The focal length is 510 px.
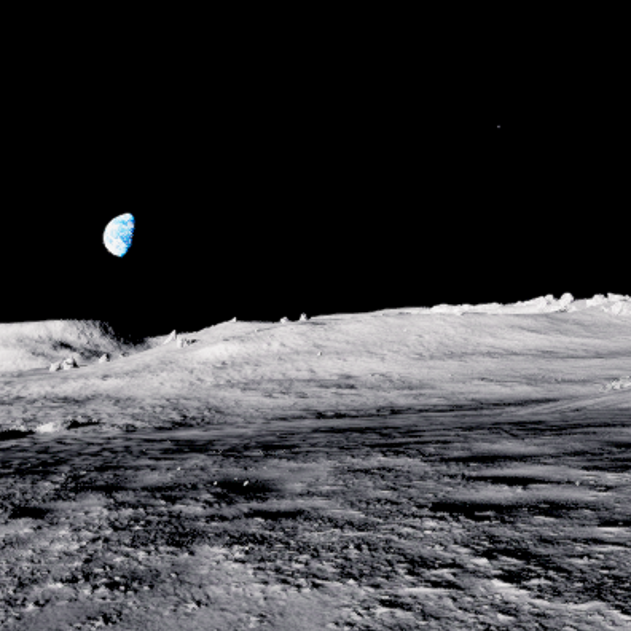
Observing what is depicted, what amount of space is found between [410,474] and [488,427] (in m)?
4.16

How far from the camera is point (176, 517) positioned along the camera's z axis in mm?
3992

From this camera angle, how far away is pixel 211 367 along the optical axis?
70528 millimetres

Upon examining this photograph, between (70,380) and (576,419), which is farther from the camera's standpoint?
(70,380)

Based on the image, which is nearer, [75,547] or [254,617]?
[254,617]

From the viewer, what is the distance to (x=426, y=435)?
856 cm

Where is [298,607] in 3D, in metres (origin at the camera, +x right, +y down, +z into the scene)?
(-0.08, 1.16, 2.18)

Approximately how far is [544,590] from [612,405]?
975 centimetres

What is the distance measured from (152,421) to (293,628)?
33.9 metres

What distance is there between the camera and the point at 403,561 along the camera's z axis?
2664 mm

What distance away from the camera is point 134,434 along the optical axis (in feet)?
77.3

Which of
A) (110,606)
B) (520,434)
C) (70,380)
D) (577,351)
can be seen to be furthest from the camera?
(70,380)

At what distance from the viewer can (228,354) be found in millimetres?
75458

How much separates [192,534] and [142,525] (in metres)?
0.58

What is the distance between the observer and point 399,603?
7.13 feet

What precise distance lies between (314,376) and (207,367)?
67.9 feet

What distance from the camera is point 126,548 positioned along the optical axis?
318cm

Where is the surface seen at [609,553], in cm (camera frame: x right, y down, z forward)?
(132, 107, 261)

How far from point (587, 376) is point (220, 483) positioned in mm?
44970

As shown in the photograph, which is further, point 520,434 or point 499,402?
point 499,402

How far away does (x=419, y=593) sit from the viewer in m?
2.26

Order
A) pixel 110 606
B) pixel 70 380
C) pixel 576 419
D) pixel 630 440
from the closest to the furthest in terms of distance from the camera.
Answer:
1. pixel 110 606
2. pixel 630 440
3. pixel 576 419
4. pixel 70 380

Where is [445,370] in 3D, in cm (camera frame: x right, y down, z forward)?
(1253, 532, 5304)
